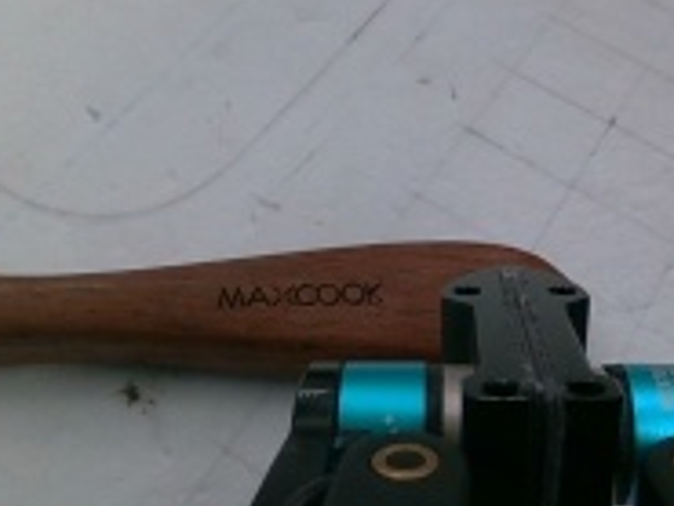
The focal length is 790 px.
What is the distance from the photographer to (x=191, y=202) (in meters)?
0.150

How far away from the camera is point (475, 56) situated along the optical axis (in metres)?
0.170

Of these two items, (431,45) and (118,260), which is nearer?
(118,260)

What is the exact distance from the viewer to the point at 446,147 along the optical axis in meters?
0.157

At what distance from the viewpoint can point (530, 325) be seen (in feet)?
0.268

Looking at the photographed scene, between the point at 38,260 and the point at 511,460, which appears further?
the point at 38,260

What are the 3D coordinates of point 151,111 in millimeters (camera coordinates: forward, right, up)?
(161, -35, 27)

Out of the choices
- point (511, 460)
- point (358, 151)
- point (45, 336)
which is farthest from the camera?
point (358, 151)

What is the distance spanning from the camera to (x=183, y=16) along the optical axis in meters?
0.173

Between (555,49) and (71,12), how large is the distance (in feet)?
0.336

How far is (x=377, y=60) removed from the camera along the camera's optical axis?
169mm

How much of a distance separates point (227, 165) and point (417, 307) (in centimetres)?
6.3

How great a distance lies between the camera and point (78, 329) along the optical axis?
0.127m

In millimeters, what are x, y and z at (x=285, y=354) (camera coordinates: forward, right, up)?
(117, -7, -15)

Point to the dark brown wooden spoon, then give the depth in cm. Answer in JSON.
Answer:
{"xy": [27, 307], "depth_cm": 12.8}

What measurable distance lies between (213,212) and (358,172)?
0.093 ft

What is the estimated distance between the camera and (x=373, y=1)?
177 mm

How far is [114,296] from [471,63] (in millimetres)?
89
